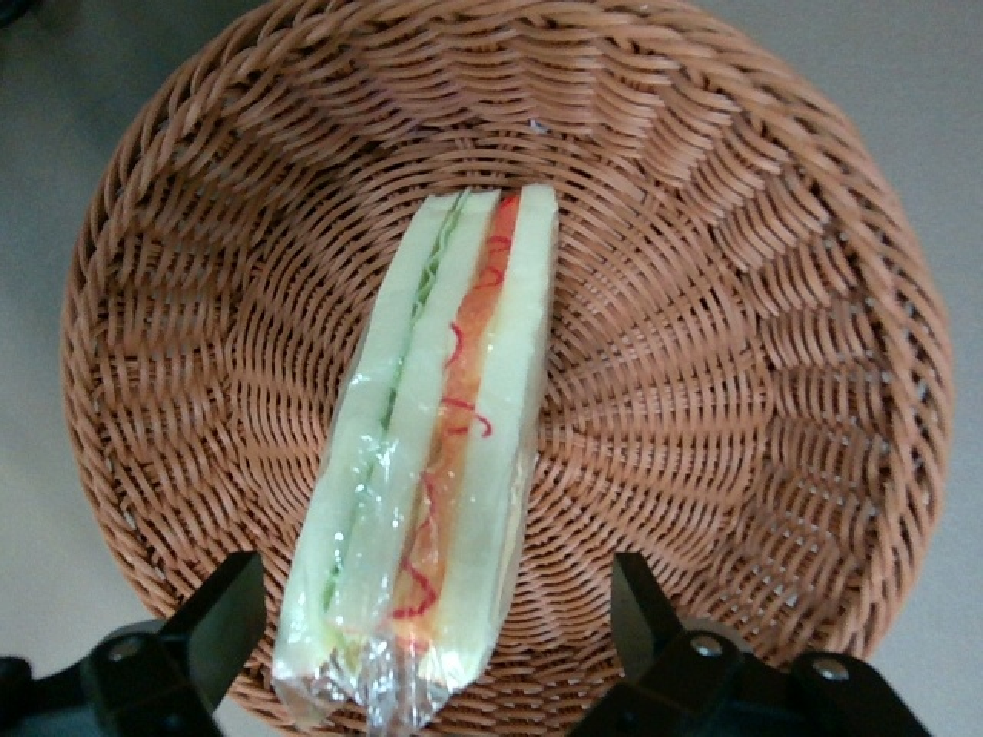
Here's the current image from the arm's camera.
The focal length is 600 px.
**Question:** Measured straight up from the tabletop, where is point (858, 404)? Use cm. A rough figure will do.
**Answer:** approx. 5 cm

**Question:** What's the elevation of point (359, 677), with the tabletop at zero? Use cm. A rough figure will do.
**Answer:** approx. 13 cm

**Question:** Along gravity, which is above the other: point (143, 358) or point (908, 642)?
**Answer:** point (143, 358)

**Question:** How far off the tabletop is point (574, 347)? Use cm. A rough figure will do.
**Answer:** approx. 2 cm

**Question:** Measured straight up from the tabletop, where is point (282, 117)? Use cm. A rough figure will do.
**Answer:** approx. 4 cm

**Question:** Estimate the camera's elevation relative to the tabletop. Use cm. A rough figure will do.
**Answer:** approx. 23 cm

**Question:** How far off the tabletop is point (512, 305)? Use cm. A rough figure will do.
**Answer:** approx. 7 cm

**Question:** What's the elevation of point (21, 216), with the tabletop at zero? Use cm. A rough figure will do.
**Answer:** approx. 0 cm

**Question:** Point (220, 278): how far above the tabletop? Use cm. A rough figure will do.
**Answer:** approx. 2 cm

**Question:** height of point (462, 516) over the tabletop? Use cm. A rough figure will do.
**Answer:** approx. 11 cm

